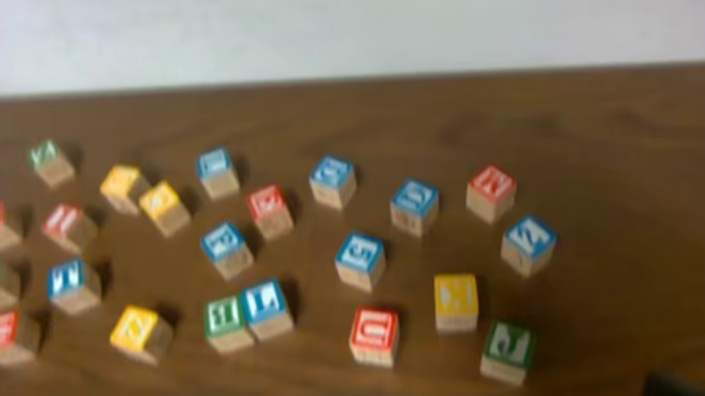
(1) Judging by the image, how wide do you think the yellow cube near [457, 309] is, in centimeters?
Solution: Maybe 3.1 cm.
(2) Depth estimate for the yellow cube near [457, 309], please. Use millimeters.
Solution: I'd estimate 370 mm.
